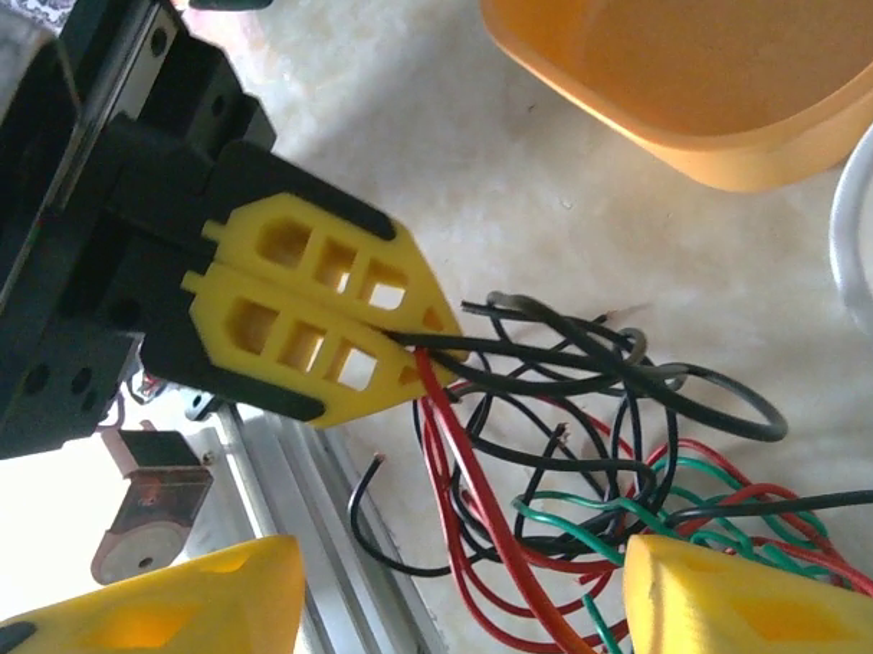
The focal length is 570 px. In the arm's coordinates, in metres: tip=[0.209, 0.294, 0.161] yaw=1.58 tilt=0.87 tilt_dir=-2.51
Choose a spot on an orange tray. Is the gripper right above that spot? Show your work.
Orange tray: pixel (750, 94)
Where the gripper would land: (670, 517)
Gap right in the image ≈ 0.040 m
Gap up in the image ≈ 0.160 m
Image right, in the arm's axes = (cos(yaw), sin(yaw)) = (cos(1.58), sin(1.58)) = (-0.009, 1.000)
Image up, in the arm's axes = (-sin(yaw), cos(yaw)) = (-1.000, -0.009)
Move = gap right × image right + gap up × image up = 0.040 × (-0.009, 1.000) + 0.160 × (-1.000, -0.009) = (-0.160, 0.039) m
Target = tip + move = (0.209, 0.294) + (-0.160, 0.039) = (0.049, 0.333) m
Distance to move = √((-0.160)² + 0.039²) = 0.165 m
Lined up (within 0.02 m)? 0.165 ≥ 0.02, so no
